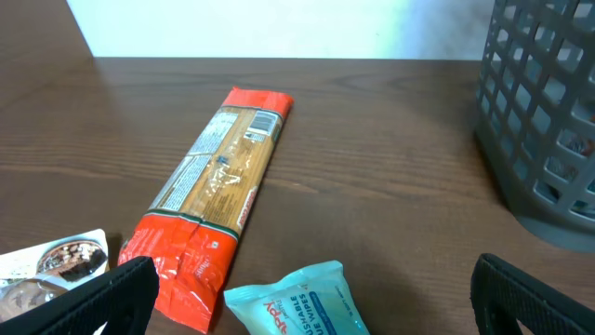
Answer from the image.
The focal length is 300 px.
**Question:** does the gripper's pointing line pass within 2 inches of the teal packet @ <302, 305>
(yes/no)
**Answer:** no

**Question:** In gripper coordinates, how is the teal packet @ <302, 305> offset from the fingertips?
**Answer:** right 0.1 inches, down 3.2 inches, forward 2.2 inches

